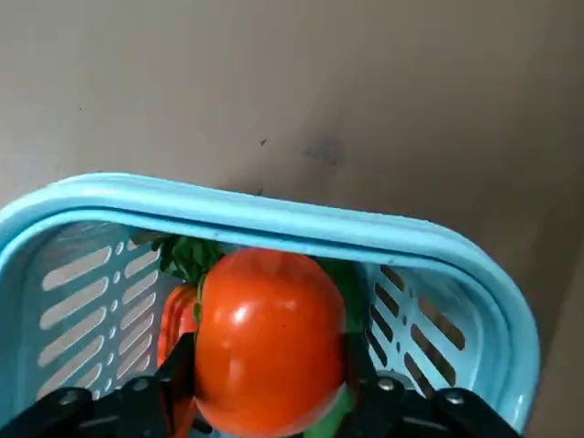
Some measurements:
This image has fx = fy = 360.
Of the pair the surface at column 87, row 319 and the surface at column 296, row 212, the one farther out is the surface at column 87, row 319.
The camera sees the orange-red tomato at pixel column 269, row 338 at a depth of 12 centimeters.
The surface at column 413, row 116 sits 25 centimeters from the camera.
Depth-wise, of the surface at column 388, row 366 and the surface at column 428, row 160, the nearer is the surface at column 388, row 366.
